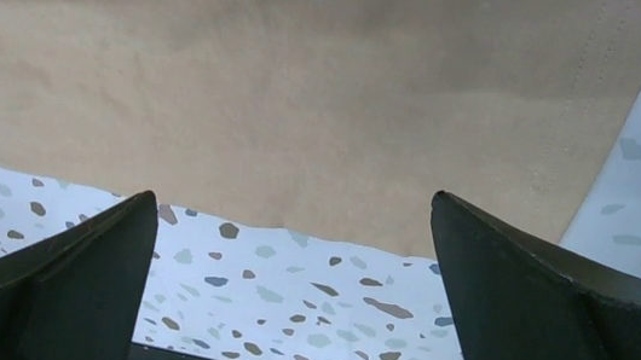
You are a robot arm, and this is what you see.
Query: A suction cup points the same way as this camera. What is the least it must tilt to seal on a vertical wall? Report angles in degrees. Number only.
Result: 44
